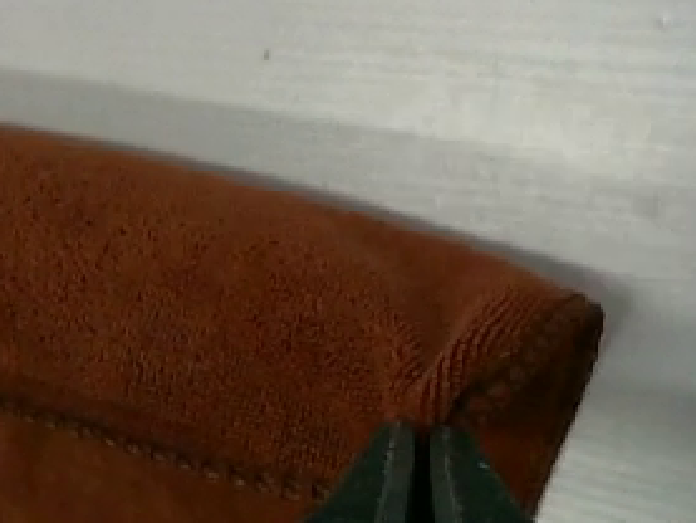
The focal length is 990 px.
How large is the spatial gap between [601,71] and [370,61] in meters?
0.053

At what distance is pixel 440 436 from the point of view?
13.6cm

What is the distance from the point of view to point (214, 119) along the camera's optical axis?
247 millimetres

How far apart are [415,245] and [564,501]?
7.0 centimetres

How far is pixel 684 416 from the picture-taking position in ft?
0.663

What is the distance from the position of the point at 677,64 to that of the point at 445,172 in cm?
5.5

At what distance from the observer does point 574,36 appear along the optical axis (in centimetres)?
20.9

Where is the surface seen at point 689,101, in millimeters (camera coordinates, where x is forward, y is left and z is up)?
(199, -70, 33)

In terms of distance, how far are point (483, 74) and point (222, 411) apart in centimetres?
9.3

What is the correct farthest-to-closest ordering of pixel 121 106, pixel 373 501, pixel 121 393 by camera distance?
pixel 121 106 → pixel 121 393 → pixel 373 501

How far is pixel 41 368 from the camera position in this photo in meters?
0.201

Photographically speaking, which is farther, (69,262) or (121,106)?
(121,106)

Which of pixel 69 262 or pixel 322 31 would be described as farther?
pixel 322 31

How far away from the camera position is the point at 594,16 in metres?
0.207

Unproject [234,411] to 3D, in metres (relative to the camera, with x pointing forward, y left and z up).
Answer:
(0.184, 0.021, -0.028)

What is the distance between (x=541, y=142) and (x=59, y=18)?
0.437 ft

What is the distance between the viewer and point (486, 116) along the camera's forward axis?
0.714ft

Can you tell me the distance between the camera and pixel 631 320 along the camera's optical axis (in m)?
0.206

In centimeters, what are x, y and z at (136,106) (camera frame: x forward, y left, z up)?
(25.7, 5.3, 3.9)

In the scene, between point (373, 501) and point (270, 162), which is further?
point (270, 162)

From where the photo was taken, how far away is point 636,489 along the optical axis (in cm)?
20.7

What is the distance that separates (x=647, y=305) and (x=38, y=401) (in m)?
0.127

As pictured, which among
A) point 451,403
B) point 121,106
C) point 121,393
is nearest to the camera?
point 451,403
